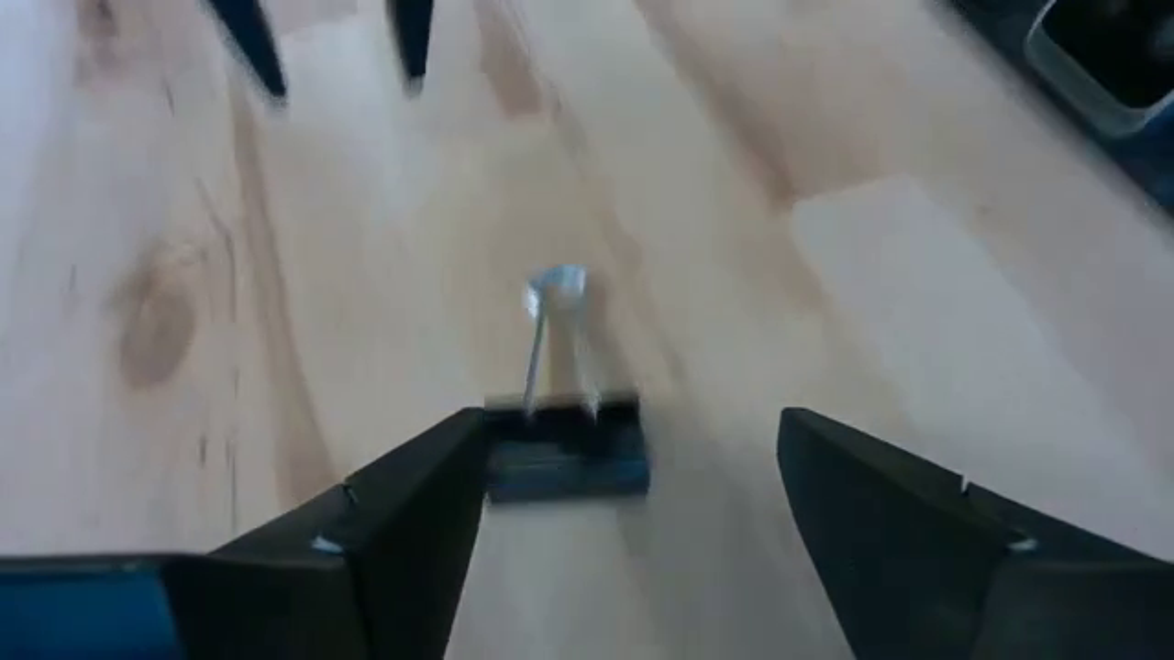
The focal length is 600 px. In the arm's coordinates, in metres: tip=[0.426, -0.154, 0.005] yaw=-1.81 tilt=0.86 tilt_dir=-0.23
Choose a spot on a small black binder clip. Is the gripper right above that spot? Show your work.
Small black binder clip: at (565, 455)
Going straight down, the gripper lands at: (643, 453)
Error right in the picture ~ -0.014 m
Error up in the picture ~ 0.000 m
Picture right, in the arm's axes = (cos(yaw), sin(yaw)) = (cos(-1.81), sin(-1.81)) = (-0.237, -0.972)
Picture up, in the arm's axes = (-sin(yaw), cos(yaw)) = (0.972, -0.237)
Move = error right * picture right + error up * picture up = -0.014 * (-0.237, -0.972) + 0.000 * (0.972, -0.237) = (0.003, 0.014) m
New position = tip + move = (0.426, -0.154) + (0.003, 0.014) = (0.429, -0.140) m
Distance to move = sqrt(0.003**2 + 0.014**2) = 0.014 m
Lined up (within 0.02 m)? 0.014 < 0.02, so yes
